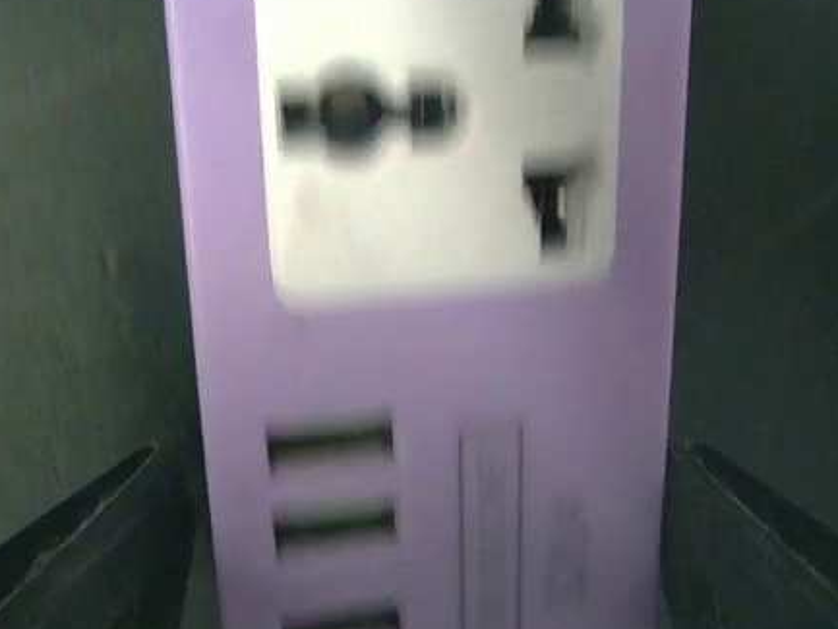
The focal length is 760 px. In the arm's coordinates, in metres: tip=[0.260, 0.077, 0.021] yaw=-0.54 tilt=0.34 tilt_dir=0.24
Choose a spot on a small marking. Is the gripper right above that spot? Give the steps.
Small marking: pixel (571, 552)
Going straight down, the gripper lands at: (426, 484)
Gap right in the picture ~ 0.015 m
Gap up in the picture ~ -0.004 m
Picture right, in the arm's axes = (cos(yaw), sin(yaw)) = (cos(-0.54), sin(-0.54)) = (0.858, -0.514)
Picture up, in the arm's axes = (-sin(yaw), cos(yaw)) = (0.514, 0.858)
Move = gap right * picture right + gap up * picture up = 0.015 * (0.858, -0.514) + (-0.004) * (0.514, 0.858) = (0.011, -0.011) m
Goal = tip + move = (0.260, 0.077) + (0.011, -0.011) = (0.271, 0.066) m
Distance to move = sqrt(0.011**2 + (-0.011)**2) = 0.016 m
Lined up (within 0.02 m)? 0.016 < 0.02, so yes
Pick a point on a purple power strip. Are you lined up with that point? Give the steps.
Purple power strip: pixel (430, 376)
Going straight down, the gripper lands at: (426, 484)
Gap right in the picture ~ -0.002 m
Gap up in the picture ~ 0.020 m
Picture right, in the arm's axes = (cos(yaw), sin(yaw)) = (cos(-0.54), sin(-0.54)) = (0.858, -0.514)
Picture up, in the arm's axes = (-sin(yaw), cos(yaw)) = (0.514, 0.858)
Move = gap right * picture right + gap up * picture up = -0.002 * (0.858, -0.514) + 0.020 * (0.514, 0.858) = (0.009, 0.018) m
Goal = tip + move = (0.260, 0.077) + (0.009, 0.018) = (0.269, 0.095) m
Distance to move = sqrt(0.009**2 + 0.018**2) = 0.02012 m
Lined up (within 0.02 m)? 0.02012 >= 0.02, so no
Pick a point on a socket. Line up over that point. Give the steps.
Socket: pixel (440, 113)
Going straight down, the gripper lands at: (426, 484)
Gap right in the picture ~ 0.000 m
Gap up in the picture ~ 0.048 m
Picture right, in the arm's axes = (cos(yaw), sin(yaw)) = (cos(-0.54), sin(-0.54)) = (0.858, -0.514)
Picture up, in the arm's axes = (-sin(yaw), cos(yaw)) = (0.514, 0.858)
Move = gap right * picture right + gap up * picture up = 0.000 * (0.858, -0.514) + 0.048 * (0.514, 0.858) = (0.025, 0.041) m
Goal = tip + move = (0.260, 0.077) + (0.025, 0.041) = (0.285, 0.118) m
Distance to move = sqrt(0.025**2 + 0.041**2) = 0.048 m
Already lined up (within 0.02 m)? 0.048 >= 0.02, so no
